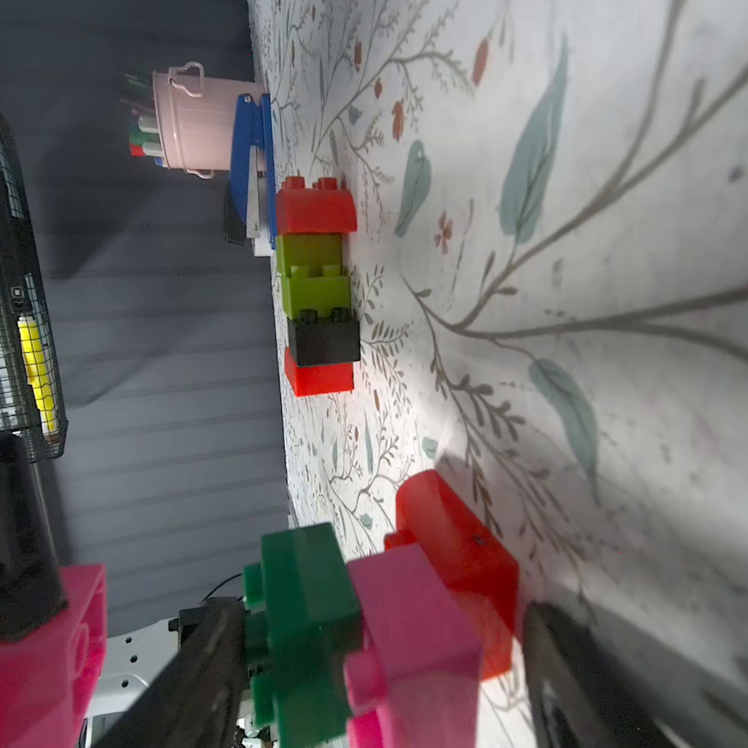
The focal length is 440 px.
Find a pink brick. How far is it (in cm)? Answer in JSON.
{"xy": [412, 674], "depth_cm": 7.9}
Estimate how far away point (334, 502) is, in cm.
32.6
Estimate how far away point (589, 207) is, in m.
0.073
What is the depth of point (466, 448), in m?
0.123
